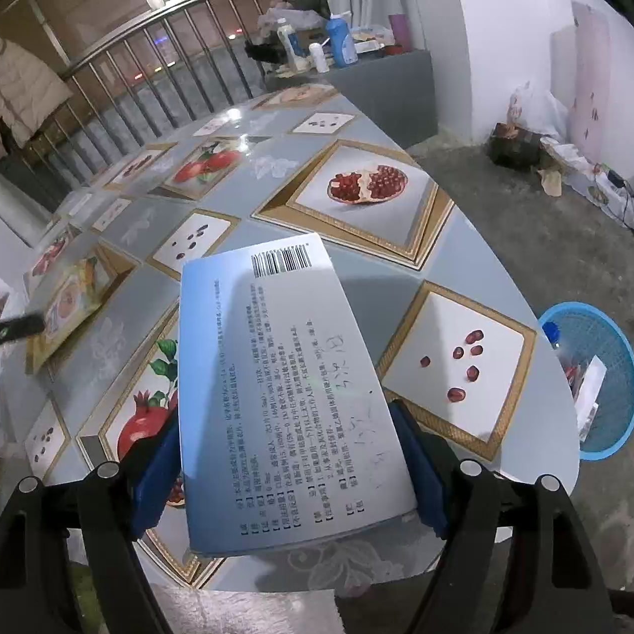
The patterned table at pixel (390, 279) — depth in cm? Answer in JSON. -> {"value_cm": 15.6}
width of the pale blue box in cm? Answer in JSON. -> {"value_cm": 7.0}
